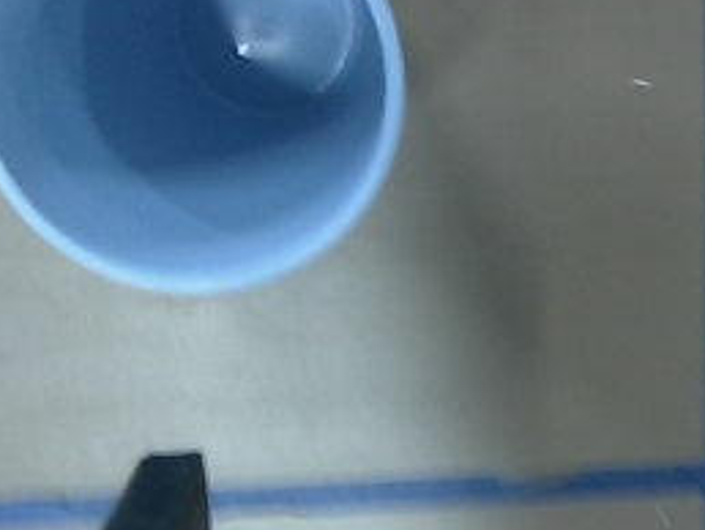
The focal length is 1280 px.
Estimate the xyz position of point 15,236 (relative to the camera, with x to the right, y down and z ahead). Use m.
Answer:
(-0.090, -0.008, 0.352)

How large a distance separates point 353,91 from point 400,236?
43 millimetres

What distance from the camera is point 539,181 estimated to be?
1.104ft

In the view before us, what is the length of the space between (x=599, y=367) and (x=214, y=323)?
107mm

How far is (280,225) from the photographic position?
0.854 feet

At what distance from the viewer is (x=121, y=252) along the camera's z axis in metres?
0.24

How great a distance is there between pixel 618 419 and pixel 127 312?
0.14m

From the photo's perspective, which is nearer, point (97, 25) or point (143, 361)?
point (97, 25)

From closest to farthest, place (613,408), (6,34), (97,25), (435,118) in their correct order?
(6,34) < (97,25) < (435,118) < (613,408)

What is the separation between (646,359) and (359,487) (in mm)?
89

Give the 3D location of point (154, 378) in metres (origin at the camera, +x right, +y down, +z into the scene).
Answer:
(-0.054, 0.031, 0.362)

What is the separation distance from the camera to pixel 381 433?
0.36 m

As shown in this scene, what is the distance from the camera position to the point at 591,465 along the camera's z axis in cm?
36.1

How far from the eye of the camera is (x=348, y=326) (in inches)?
13.90

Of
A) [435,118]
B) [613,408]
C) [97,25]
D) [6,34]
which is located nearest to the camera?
[6,34]

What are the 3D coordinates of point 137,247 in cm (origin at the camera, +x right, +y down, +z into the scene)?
(-4.0, -0.4, 24.7)

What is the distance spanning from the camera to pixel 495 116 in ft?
1.09

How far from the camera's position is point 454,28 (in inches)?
12.82

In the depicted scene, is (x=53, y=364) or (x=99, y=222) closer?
(x=99, y=222)

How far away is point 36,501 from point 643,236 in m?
0.19

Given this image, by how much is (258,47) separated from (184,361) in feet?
0.30

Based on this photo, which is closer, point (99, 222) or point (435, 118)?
point (99, 222)

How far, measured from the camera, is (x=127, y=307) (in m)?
0.36
